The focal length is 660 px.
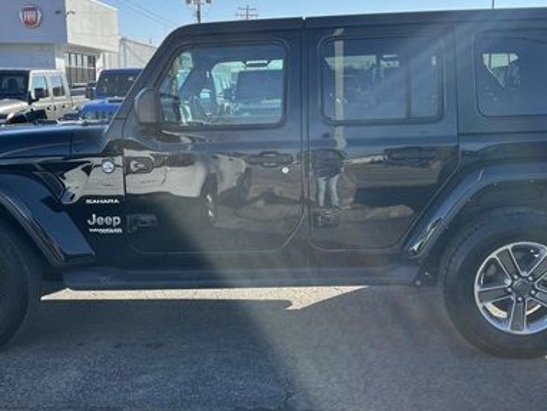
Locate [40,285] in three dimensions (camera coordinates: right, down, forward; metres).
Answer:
(-1.45, 0.50, 4.14)

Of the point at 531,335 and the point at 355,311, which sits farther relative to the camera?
the point at 355,311

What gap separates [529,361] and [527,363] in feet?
0.07

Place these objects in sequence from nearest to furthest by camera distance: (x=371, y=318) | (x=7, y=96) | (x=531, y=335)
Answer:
(x=531, y=335) → (x=371, y=318) → (x=7, y=96)

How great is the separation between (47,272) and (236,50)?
1.86m

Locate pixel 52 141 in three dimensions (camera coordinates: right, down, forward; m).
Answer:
(-1.35, -0.39, 4.07)

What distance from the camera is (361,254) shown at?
13.5ft

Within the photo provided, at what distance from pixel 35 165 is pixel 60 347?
46.4 inches

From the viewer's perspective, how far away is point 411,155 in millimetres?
3914

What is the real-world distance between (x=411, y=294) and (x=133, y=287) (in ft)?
7.44

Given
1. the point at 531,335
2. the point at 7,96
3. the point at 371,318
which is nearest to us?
the point at 531,335

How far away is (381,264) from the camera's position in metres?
4.12

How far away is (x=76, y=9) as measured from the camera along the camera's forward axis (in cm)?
3531

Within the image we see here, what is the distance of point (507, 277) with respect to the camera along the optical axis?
13.0 ft

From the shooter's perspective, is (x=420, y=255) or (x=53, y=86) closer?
(x=420, y=255)

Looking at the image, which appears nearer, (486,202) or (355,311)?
(486,202)

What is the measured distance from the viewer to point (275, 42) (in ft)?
13.1

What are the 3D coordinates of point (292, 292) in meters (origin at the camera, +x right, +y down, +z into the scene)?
(0.16, 0.70, 5.33)

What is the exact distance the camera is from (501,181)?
12.6ft

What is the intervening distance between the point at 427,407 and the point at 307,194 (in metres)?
1.39

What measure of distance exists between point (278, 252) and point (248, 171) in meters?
0.54

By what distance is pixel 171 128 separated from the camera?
400 centimetres

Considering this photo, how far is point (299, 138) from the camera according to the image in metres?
3.94
